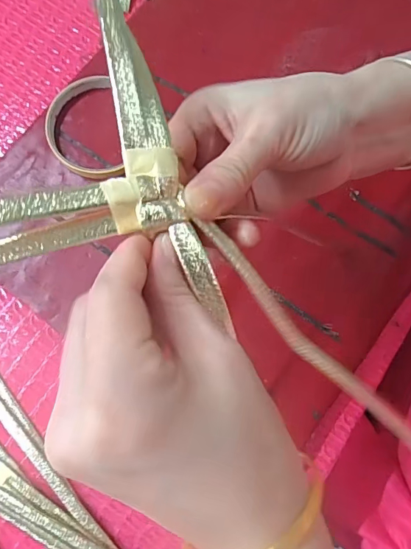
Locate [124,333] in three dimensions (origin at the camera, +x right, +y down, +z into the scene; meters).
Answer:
(-0.022, 0.016, 0.111)

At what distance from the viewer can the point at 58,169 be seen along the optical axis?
1.039 feet

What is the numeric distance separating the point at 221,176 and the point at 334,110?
0.057 metres

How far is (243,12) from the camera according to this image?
13.54 inches

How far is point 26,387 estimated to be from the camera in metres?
0.306

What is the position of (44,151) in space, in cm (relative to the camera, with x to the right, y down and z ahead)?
(-12.3, -9.5, 31.6)

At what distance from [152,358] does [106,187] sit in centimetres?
6.1

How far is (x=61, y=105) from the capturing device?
320mm

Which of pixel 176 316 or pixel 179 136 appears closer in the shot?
pixel 176 316

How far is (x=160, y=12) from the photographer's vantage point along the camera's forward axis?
346 mm

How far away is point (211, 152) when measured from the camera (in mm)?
183

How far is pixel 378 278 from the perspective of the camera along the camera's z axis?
11.99 inches

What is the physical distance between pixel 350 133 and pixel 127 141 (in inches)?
3.87

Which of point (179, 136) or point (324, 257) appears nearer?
point (179, 136)

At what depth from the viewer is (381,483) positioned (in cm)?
38.2

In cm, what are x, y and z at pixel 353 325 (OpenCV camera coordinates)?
(10.8, 3.7, 29.8)

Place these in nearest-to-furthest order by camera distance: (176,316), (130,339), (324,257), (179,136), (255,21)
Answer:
(130,339) < (176,316) < (179,136) < (324,257) < (255,21)

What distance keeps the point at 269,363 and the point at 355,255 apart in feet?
0.332

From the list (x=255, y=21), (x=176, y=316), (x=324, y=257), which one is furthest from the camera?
(x=255, y=21)

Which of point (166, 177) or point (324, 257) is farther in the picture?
point (324, 257)

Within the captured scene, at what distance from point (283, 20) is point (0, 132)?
0.255m

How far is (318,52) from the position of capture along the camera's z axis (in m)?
0.348

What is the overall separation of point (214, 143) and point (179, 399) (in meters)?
0.117
